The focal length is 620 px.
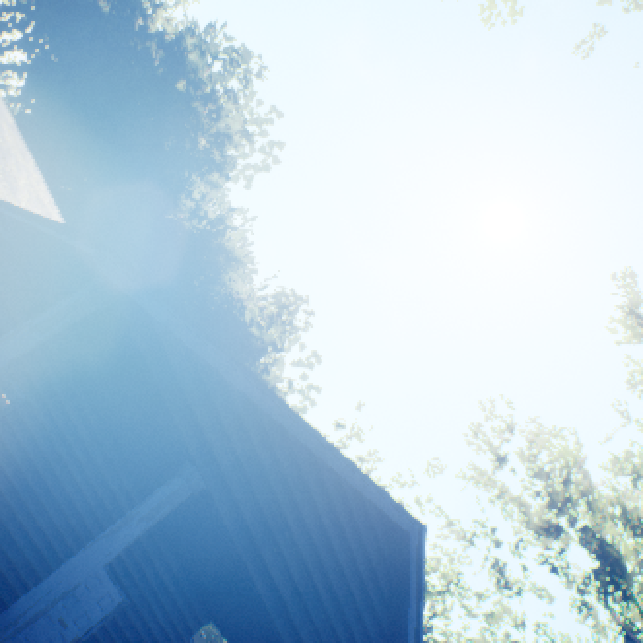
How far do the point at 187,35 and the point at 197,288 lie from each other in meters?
18.4

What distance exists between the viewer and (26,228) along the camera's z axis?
21.8 ft

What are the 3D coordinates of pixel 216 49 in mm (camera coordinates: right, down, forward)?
(-8656, -22303, 47603)

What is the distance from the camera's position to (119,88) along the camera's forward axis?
35384 mm

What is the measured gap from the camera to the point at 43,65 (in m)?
36.8

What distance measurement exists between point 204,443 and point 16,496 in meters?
5.92

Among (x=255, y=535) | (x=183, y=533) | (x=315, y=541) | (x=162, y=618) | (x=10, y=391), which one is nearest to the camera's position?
(x=255, y=535)

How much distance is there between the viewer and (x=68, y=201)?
142 ft

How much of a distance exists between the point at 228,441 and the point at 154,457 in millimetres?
2249

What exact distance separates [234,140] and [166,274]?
1168cm

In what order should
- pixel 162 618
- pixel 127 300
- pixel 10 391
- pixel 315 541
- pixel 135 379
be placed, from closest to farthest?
pixel 127 300 < pixel 135 379 < pixel 315 541 < pixel 162 618 < pixel 10 391

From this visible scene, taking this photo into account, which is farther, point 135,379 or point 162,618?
point 162,618

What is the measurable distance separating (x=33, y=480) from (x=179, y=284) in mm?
31935

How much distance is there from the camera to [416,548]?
9.20 m

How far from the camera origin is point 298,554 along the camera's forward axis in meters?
8.48

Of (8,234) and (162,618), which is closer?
(8,234)

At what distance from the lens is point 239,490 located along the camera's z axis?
24.8 ft

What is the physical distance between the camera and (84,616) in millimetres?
12482

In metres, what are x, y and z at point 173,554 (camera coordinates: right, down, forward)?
(-3.25, 4.83, 13.58)

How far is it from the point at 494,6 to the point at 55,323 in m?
10.4

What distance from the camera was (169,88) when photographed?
3639 centimetres

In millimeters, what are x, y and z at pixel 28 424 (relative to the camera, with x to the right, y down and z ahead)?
(-5253, 1815, 10647)

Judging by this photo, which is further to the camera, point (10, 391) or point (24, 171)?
point (10, 391)
